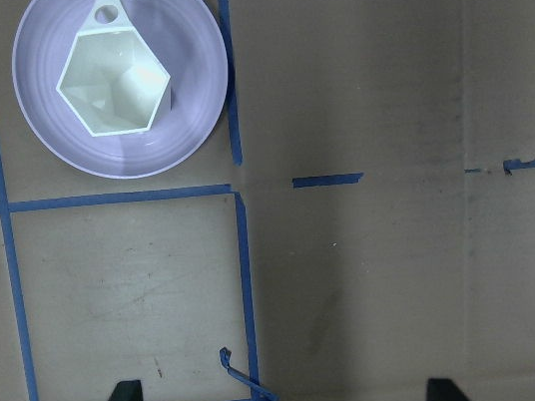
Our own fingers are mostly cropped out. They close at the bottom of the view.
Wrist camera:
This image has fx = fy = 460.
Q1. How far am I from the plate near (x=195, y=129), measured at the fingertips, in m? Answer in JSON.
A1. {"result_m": 0.336}

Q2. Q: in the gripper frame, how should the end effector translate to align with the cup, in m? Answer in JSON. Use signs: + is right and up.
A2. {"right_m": -0.146, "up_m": 0.158}

